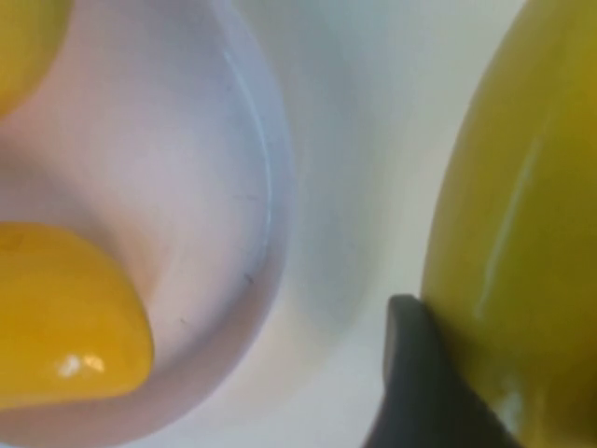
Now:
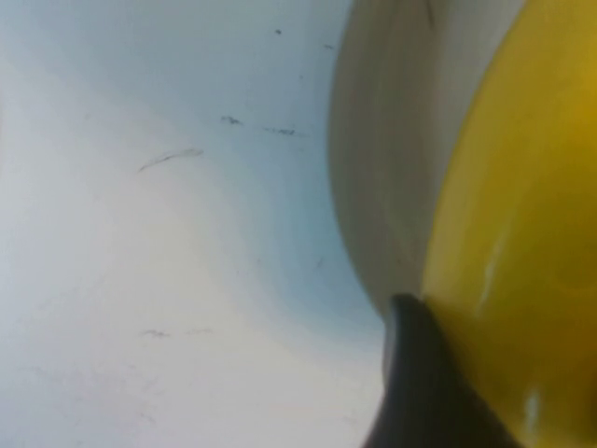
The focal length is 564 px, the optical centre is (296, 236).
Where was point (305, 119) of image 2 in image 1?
out of view
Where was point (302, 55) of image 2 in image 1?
out of view
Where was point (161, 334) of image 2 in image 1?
out of view
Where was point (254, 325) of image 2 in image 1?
out of view
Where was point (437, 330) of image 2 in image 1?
on the gripper
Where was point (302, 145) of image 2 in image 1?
out of view
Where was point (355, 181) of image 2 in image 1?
out of view
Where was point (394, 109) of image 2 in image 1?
out of view
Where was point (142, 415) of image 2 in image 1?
out of view
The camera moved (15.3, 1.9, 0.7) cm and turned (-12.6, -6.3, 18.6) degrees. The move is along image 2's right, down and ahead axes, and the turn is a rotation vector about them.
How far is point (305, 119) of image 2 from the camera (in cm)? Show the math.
In image 1: out of view, so can't triangulate
Depth by eye ≈ 17.9 cm
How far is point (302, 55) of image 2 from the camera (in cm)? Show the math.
In image 1: out of view, so can't triangulate
Depth by eye ≈ 17.2 cm
